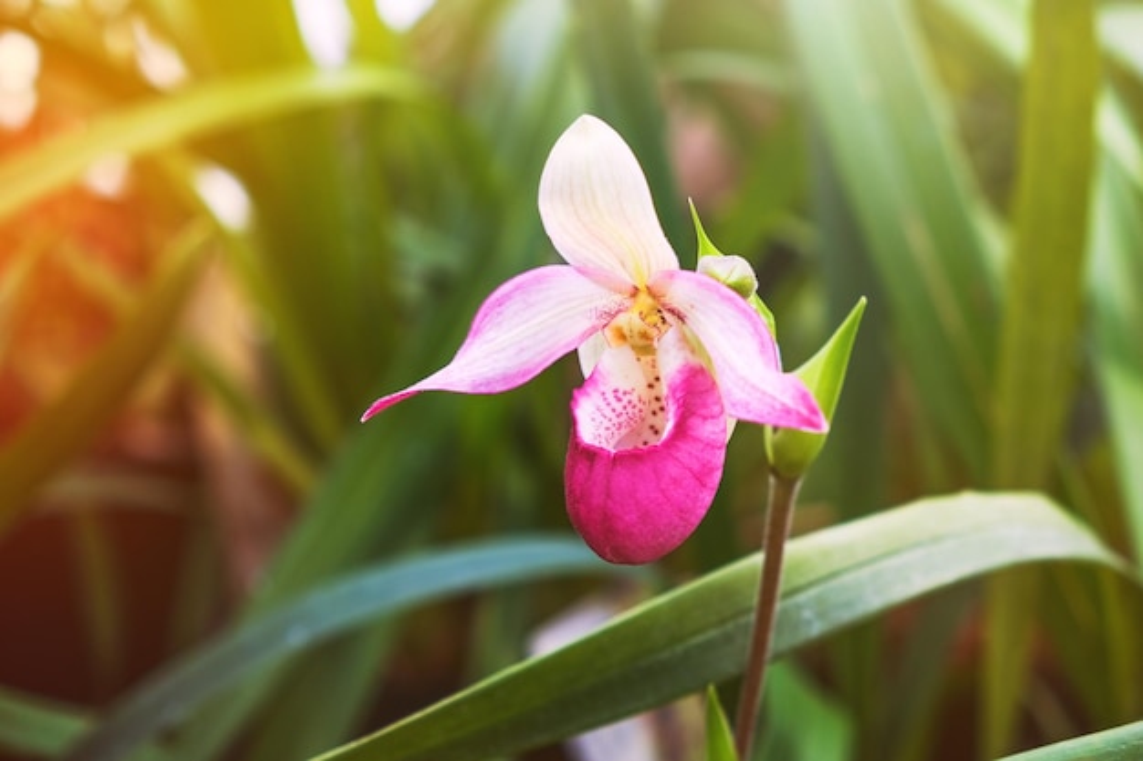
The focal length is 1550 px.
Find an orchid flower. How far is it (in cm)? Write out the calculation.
Pixel: (625, 353)
Edges: (552, 148), (691, 531)
Span in the image = sqrt((691 - 552)^2 + (531 - 148)^2) = 407 px
Physical span: about 5.3 cm
Depth = focal length * physical span / span in the image = 1550 * 5.3 / 407 = 20.2 cm
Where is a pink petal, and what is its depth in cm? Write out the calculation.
Pixel: (521, 333)
Edges: (362, 420), (601, 287)
Span in the image = sqrt((601 - 362)^2 + (420 - 287)^2) = 274 px
Physical span: about 3.6 cm
Depth = focal length * physical span / span in the image = 1550 * 3.6 / 274 = 20.4 cm
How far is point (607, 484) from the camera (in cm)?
19.7
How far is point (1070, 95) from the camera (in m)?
0.320
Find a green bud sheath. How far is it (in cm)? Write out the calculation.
Pixel: (824, 391)
Edges: (780, 477), (862, 296)
Span in the image = sqrt((862 - 780)^2 + (477 - 296)^2) = 199 px
Physical span: about 2.6 cm
Depth = focal length * physical span / span in the image = 1550 * 2.6 / 199 = 20.3 cm
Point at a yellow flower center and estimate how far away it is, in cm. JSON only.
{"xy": [639, 325], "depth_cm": 21.6}
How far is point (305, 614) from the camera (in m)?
0.328
